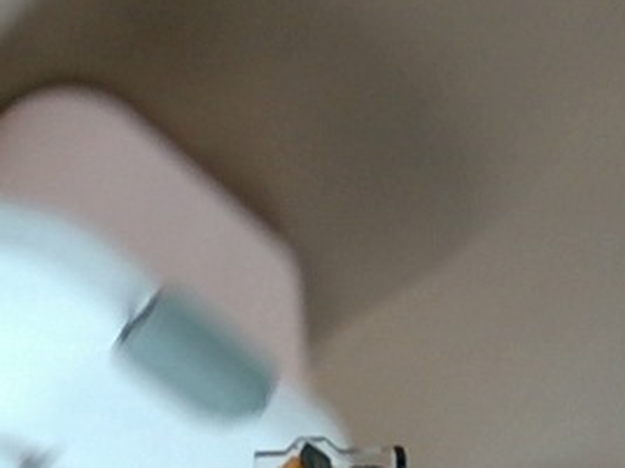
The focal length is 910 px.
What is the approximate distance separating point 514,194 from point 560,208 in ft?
0.091

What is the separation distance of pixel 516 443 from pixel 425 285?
0.162 m

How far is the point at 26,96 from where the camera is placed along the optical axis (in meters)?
0.449

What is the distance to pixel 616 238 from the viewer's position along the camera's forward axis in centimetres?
51.0

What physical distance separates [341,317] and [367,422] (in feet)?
0.332

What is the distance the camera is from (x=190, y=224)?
41.9 centimetres

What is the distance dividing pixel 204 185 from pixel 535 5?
0.184 metres

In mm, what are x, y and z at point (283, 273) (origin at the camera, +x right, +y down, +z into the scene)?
(-16, 22, 494)

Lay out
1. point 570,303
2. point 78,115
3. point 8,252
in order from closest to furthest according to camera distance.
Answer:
1. point 8,252
2. point 78,115
3. point 570,303

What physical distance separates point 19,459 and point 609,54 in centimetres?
33.1

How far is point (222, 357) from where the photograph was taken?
34.6 cm

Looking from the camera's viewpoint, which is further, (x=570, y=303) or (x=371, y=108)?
(x=570, y=303)

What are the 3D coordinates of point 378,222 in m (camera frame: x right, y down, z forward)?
(0.036, -0.007, 0.504)

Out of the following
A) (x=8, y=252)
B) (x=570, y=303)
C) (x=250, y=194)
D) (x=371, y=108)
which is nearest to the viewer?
(x=8, y=252)

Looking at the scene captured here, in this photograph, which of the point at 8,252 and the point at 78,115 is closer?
the point at 8,252

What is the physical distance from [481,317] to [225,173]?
0.598 feet

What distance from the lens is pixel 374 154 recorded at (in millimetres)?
475

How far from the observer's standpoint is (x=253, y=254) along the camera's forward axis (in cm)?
46.2

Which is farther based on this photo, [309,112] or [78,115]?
[309,112]

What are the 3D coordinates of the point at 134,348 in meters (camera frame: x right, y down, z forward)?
(-0.068, 0.043, 0.339)

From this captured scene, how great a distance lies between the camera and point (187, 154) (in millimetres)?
474

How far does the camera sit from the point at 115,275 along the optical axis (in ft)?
1.076

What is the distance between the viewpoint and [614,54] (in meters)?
0.438
